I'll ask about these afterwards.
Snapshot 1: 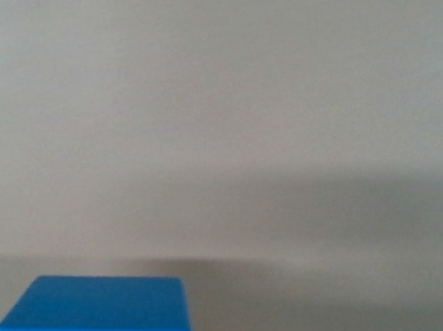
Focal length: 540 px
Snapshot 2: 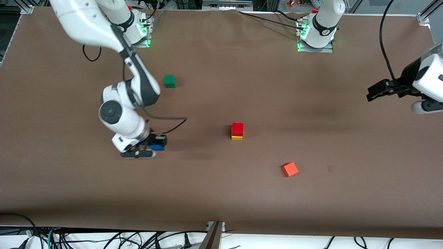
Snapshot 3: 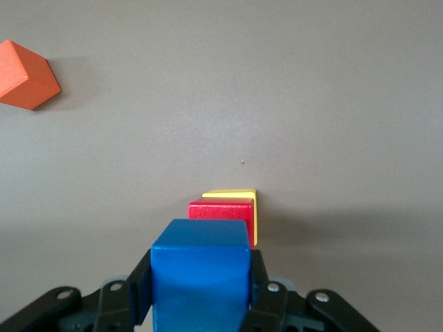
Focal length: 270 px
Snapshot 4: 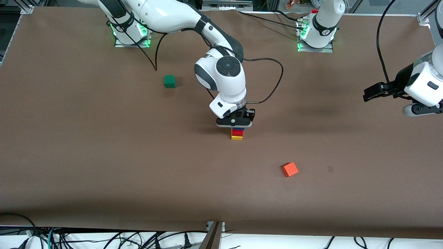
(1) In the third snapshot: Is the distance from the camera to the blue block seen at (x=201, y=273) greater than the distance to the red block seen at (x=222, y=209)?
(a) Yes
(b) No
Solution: b
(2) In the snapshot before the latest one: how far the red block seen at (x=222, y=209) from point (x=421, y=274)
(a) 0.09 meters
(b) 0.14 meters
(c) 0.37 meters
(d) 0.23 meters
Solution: d
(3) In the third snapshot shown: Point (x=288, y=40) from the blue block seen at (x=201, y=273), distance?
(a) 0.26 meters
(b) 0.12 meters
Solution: a
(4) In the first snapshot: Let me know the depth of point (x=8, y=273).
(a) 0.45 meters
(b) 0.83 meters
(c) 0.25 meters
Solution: c
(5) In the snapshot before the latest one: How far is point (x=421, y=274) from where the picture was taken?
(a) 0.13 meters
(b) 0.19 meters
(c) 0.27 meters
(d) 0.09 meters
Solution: c
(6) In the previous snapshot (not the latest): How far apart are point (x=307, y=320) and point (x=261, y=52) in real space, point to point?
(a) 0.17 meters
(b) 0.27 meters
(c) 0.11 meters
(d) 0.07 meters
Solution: b
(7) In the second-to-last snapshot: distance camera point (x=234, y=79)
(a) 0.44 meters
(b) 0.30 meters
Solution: b
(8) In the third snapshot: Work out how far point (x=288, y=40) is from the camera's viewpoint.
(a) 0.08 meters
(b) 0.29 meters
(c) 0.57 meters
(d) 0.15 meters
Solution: b
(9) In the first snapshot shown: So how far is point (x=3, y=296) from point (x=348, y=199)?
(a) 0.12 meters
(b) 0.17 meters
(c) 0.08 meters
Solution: b
